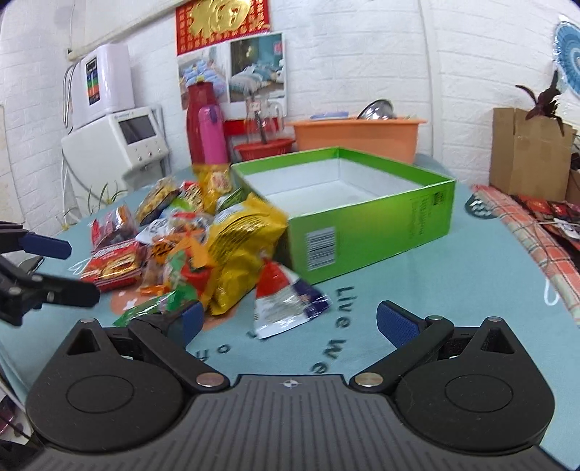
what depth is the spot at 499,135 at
It's 58.4 centimeters away.
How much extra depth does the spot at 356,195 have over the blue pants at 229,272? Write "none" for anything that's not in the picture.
none
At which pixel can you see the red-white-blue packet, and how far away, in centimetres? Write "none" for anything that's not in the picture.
286,300, 19.4 centimeters
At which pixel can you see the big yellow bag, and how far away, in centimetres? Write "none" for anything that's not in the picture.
243,249, 22.4 centimeters
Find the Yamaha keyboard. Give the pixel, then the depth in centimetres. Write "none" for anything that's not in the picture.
none
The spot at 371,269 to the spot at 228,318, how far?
I'd say 14.0 centimeters.
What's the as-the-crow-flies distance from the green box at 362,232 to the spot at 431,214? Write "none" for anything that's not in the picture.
About 9.4 centimeters apart.
